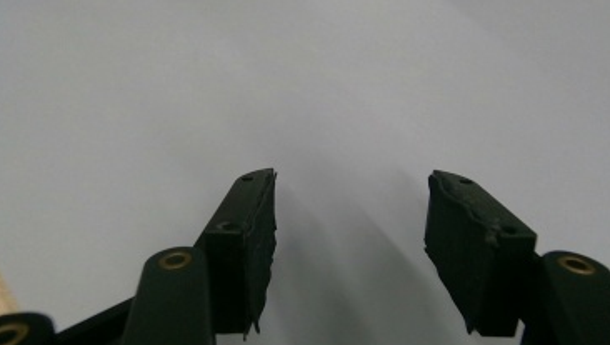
1. Between the point at [295, 279] and the point at [479, 119], which is further from where the shot was taken?
[a] the point at [295, 279]
[b] the point at [479, 119]
b
2. Distance of the point at [407, 110] from the lens?
[a] 25.4 cm
[b] 14.9 cm
b
3. checking depth order, the point at [5, 227] or the point at [252, 90] nearer the camera?
[a] the point at [252, 90]
[b] the point at [5, 227]
b
4. What's the distance from my viewpoint to the point at [277, 52]?
[a] 16.0 cm
[b] 3.8 cm
[c] 7.8 cm
a
5. what is distance of the point at [85, 79] to the camera
[a] 14.4 cm
[b] 6.8 cm
a
